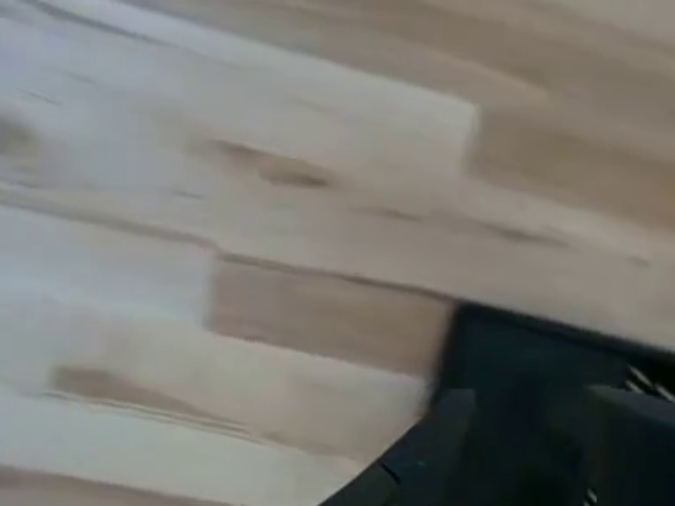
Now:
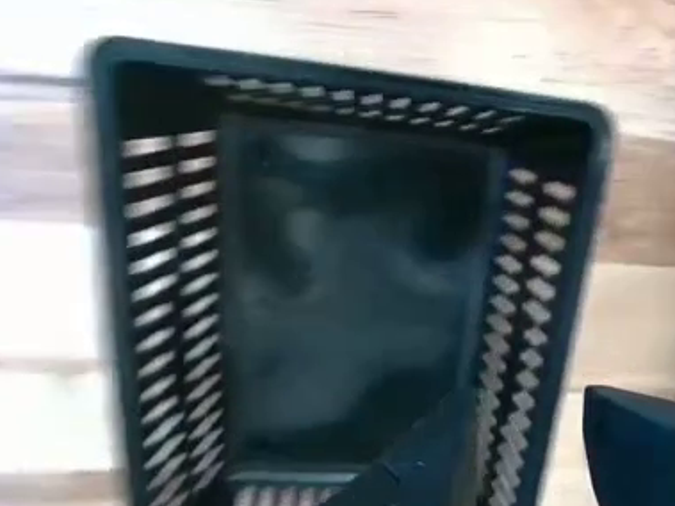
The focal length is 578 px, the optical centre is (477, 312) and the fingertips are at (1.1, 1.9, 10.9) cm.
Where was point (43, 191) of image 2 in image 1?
[385, 351]
